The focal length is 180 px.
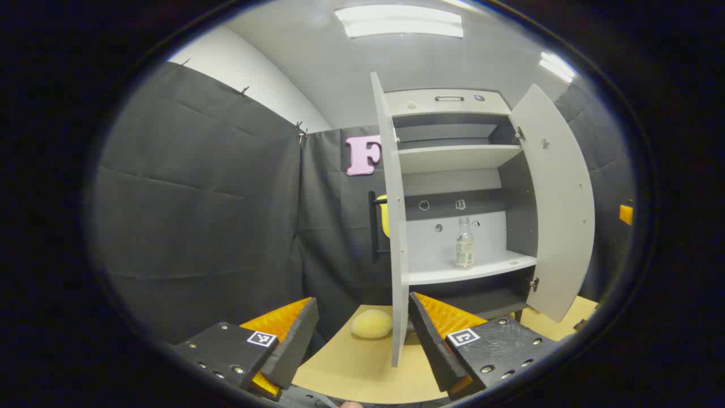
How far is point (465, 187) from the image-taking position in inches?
29.06

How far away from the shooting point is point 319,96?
2320 mm

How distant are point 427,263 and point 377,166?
734 millimetres

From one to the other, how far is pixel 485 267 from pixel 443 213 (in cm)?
33.9

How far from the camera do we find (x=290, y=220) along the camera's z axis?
1.07m

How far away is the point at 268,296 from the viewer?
2.485 ft

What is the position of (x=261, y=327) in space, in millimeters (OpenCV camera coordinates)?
(-69, 94, 83)

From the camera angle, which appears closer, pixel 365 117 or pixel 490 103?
pixel 490 103

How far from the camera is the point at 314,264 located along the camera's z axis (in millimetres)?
1076

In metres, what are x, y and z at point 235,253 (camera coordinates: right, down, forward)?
(-0.574, 0.239, 0.658)

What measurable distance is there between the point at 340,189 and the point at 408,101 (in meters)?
0.74

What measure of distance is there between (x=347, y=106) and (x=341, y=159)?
6.891ft

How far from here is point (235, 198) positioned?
27.87 inches

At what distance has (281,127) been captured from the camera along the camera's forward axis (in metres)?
1.08

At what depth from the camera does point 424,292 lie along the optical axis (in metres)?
0.71

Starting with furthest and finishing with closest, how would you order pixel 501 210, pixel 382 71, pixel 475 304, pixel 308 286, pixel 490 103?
pixel 382 71
pixel 308 286
pixel 501 210
pixel 475 304
pixel 490 103

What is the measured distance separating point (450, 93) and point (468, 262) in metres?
0.72

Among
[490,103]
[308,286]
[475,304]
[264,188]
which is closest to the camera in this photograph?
[490,103]

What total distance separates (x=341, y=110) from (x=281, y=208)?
8.472 ft

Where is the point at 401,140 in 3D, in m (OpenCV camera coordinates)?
(0.185, -0.355, 0.785)

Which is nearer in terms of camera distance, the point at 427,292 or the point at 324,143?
the point at 427,292

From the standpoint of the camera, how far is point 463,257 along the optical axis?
1.741 feet

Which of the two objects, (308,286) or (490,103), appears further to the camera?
(308,286)
